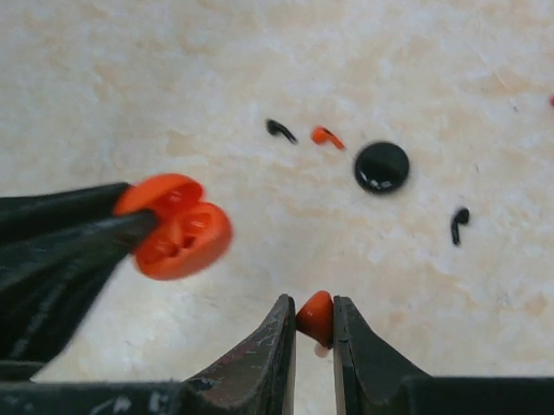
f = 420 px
the black disc width	2 in
depth reading for the black disc	14 in
